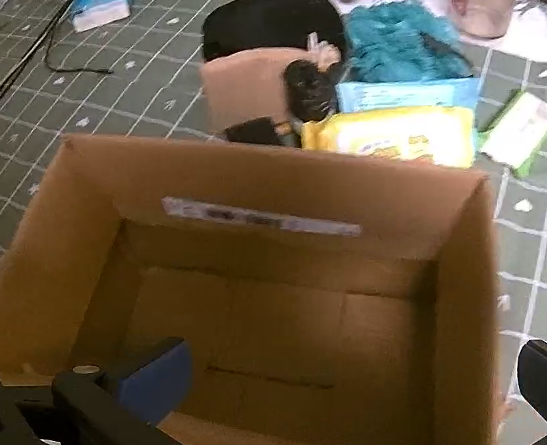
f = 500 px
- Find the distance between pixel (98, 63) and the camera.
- 58.2 cm
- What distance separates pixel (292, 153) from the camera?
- 25.3 cm
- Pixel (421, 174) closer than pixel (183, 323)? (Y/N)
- Y
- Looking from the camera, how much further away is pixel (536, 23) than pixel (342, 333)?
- 16.7 cm
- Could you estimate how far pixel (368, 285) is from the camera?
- 35.3 cm
